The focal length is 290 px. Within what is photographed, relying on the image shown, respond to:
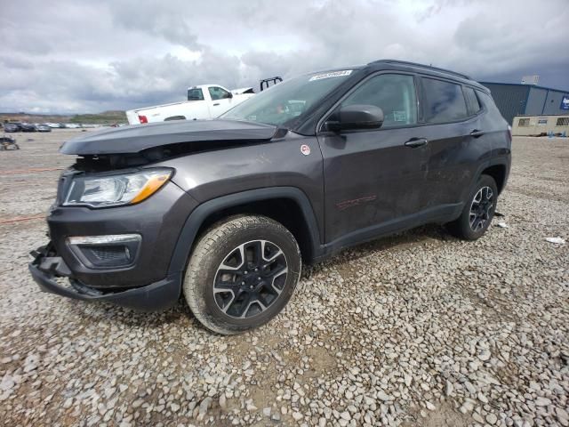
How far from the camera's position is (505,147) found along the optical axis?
131 inches

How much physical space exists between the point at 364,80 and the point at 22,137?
37.7m

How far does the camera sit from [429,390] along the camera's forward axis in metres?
1.57

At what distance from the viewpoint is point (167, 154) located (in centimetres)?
159

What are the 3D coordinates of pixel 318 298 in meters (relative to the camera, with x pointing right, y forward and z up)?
(0.28, 2.34, -0.69)

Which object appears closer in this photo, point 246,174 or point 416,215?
point 246,174

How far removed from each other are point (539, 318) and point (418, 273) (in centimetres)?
87

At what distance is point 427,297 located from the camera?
2.34 metres

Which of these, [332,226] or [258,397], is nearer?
[258,397]

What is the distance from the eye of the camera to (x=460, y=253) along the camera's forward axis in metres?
3.08

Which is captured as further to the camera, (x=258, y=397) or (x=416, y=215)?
(x=416, y=215)

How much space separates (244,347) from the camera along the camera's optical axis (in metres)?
1.86

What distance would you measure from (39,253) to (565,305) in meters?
3.77

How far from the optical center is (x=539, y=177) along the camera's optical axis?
7.24 metres

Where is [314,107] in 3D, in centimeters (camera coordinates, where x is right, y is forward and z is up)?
(21, 205, 76)

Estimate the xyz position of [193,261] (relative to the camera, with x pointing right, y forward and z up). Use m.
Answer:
(-0.53, 1.69, -0.28)

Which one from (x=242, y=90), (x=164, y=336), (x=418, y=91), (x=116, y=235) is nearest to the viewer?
(x=116, y=235)

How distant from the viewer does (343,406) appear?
1.49 metres

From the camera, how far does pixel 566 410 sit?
1443 millimetres

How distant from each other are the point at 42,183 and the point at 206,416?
24.3 ft

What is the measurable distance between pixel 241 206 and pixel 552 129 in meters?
30.5

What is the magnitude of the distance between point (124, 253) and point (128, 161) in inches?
19.5

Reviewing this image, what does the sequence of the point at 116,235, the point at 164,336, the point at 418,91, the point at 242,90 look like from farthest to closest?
the point at 242,90 > the point at 418,91 > the point at 164,336 > the point at 116,235
